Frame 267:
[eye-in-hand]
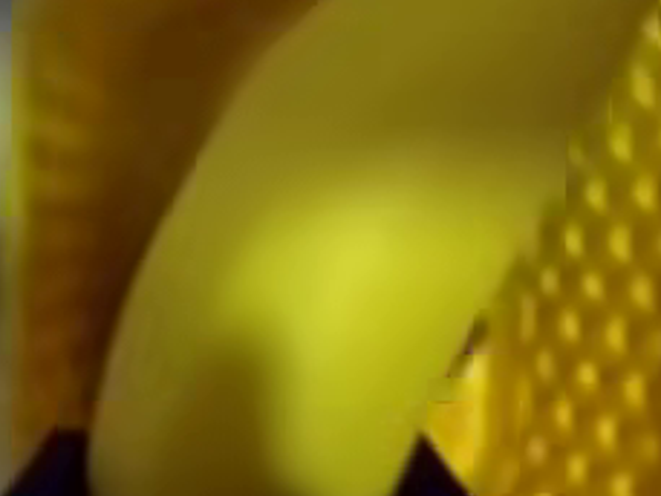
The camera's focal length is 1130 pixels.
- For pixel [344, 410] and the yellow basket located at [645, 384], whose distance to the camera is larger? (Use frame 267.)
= yellow basket located at [645, 384]
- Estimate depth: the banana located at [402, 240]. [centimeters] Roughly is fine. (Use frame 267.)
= 9
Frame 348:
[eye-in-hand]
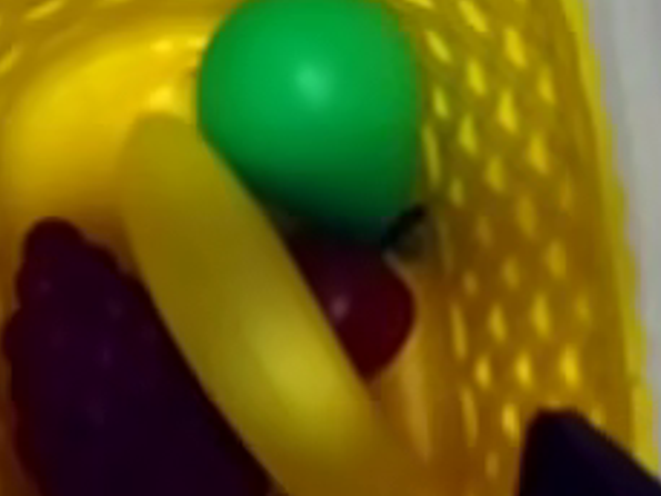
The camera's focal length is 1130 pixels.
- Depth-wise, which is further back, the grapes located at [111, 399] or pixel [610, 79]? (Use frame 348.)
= pixel [610, 79]
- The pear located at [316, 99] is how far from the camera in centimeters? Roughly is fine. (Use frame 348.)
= 31
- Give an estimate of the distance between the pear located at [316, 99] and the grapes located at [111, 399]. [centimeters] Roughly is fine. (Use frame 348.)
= 10
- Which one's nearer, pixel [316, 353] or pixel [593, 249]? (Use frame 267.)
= pixel [316, 353]
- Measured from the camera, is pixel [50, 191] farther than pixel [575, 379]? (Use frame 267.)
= No
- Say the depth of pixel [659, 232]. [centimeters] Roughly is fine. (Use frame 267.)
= 31
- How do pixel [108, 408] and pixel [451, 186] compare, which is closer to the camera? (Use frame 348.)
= pixel [108, 408]
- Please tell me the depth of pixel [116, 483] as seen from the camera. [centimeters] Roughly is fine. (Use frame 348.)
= 29
